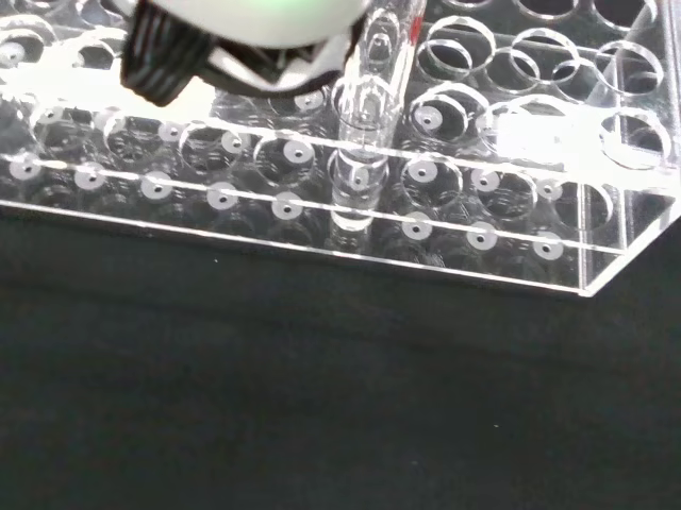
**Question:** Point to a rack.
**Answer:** (x=511, y=191)

